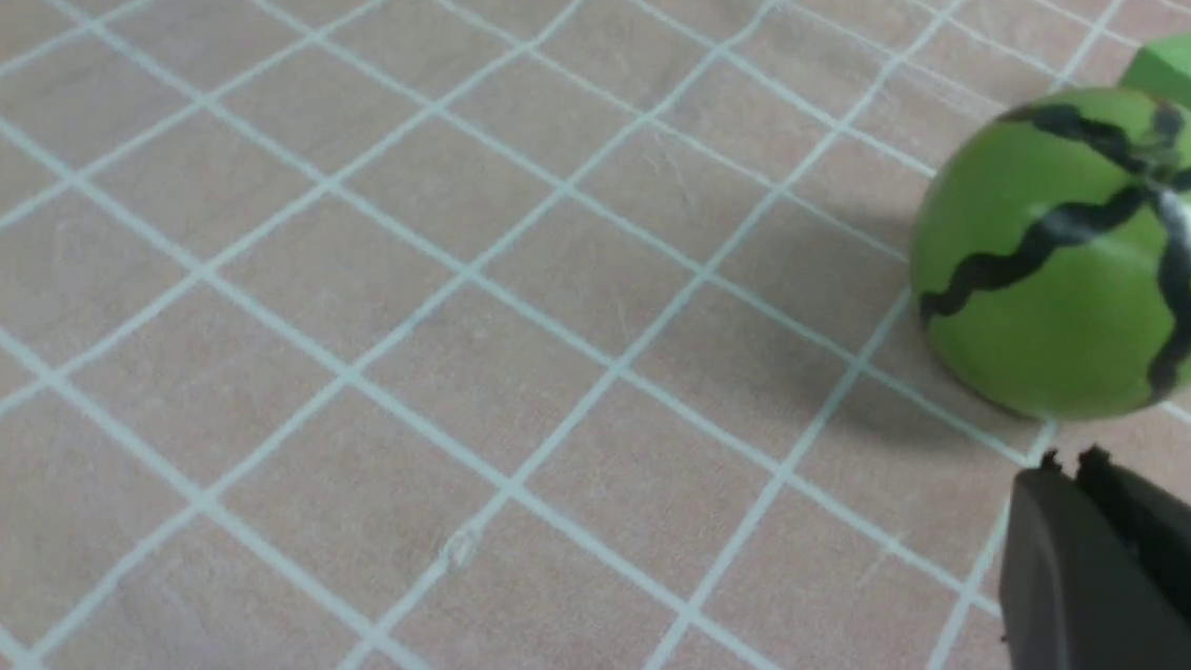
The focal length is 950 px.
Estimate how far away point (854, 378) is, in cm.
24.4
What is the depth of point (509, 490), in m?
0.211
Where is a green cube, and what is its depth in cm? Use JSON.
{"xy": [1185, 68], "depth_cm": 28.3}
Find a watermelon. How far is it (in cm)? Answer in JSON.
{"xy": [1091, 237], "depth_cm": 19.0}
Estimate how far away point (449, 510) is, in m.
0.206
